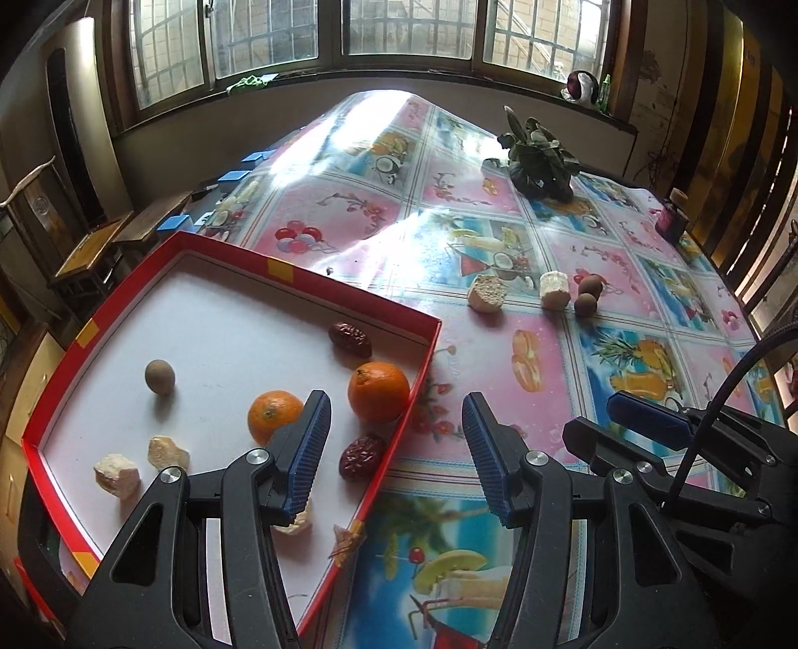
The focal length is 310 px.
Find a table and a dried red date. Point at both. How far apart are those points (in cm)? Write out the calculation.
Table: at (499, 220), depth ≈ 33.0 cm
Dried red date: at (350, 338), depth ≈ 19.3 cm
Offset across the image ≈ 19.9 cm
Depth offset = 33.0 − 19.3 = 13.7 cm
Straight-line distance = √(offset across the image² + depth offset²) = √(19.9² + 13.7²) = 24.2 cm
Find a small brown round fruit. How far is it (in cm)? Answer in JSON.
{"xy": [160, 377], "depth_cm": 15.2}
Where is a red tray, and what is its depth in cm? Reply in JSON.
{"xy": [220, 247], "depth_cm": 22.7}
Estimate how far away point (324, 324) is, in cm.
21.3
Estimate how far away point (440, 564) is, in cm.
12.5
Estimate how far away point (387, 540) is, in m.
0.133
